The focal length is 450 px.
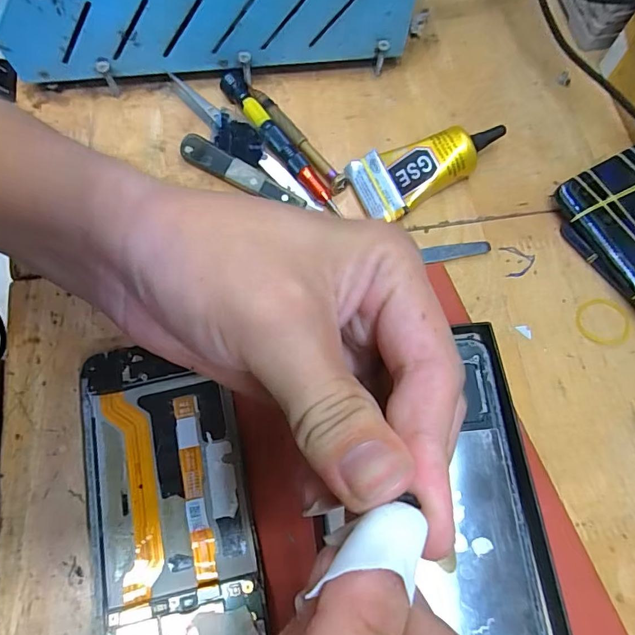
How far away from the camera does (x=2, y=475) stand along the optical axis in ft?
0.738

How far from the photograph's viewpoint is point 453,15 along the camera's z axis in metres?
0.319

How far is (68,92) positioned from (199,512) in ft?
0.914

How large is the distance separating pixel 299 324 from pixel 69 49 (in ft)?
0.877

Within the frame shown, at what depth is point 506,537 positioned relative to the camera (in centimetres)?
20.5

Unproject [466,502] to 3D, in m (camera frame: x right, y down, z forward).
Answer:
(0.069, 0.087, 0.208)

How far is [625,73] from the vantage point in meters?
0.279

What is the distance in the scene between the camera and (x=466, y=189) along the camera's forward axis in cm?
27.8

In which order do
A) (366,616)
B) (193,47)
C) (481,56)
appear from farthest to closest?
(481,56) → (193,47) → (366,616)

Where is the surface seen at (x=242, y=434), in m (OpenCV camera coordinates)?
(-0.037, 0.058, 0.221)

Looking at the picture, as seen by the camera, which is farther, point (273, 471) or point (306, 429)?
point (273, 471)

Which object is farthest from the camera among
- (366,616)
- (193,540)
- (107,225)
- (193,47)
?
(193,47)

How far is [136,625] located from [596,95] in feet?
1.311

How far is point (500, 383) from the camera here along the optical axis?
227 millimetres

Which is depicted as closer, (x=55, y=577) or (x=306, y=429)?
(x=306, y=429)

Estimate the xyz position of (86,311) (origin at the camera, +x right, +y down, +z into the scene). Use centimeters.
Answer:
(-13.0, -0.3, 25.4)

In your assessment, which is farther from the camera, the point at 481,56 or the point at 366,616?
the point at 481,56

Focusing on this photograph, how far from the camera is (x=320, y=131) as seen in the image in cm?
29.2

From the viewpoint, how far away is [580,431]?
9.28 inches

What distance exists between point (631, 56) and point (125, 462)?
37.3 centimetres

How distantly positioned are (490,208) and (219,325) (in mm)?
218

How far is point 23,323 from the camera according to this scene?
0.822 ft

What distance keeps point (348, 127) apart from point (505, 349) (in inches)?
6.77
